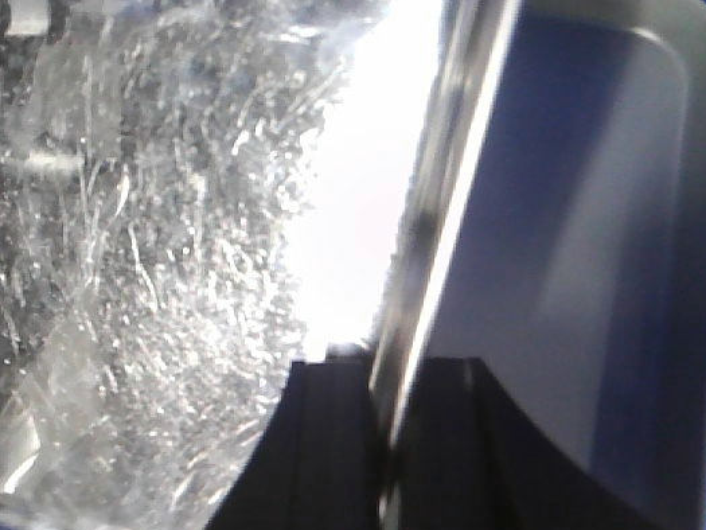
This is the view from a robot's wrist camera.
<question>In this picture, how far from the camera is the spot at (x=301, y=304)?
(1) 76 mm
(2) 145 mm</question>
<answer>2</answer>
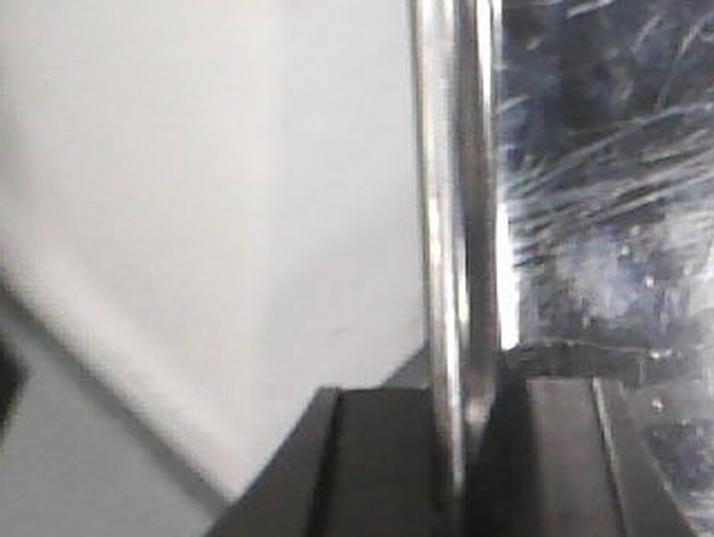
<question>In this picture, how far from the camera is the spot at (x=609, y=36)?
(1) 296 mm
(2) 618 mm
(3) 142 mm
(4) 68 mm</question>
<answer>3</answer>
